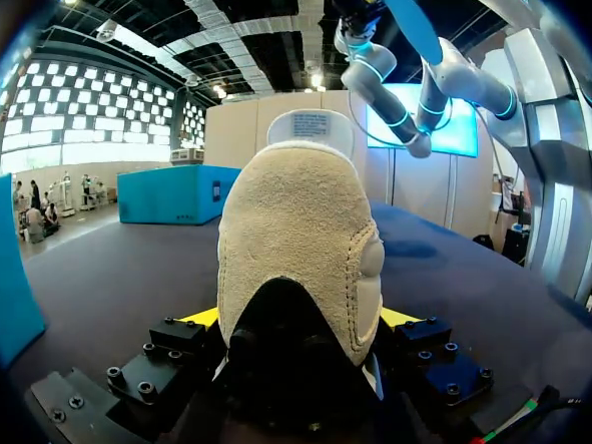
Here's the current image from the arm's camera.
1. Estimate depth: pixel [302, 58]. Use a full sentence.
The z-distance from the camera to pixel [302, 58] is 4.614 m.
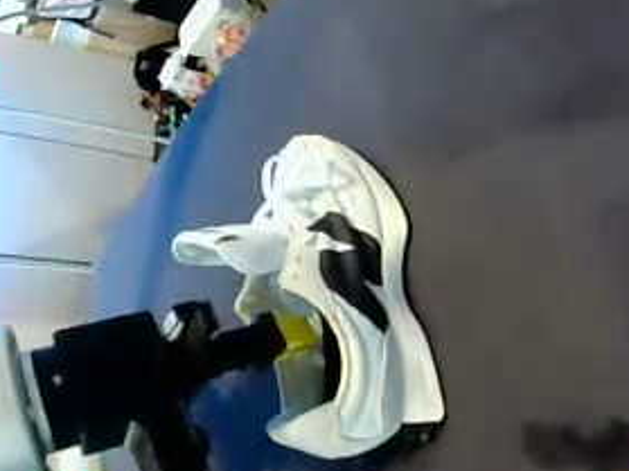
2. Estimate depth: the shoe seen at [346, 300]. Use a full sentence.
The z-distance from the camera to the shoe seen at [346, 300] is 0.326 m.
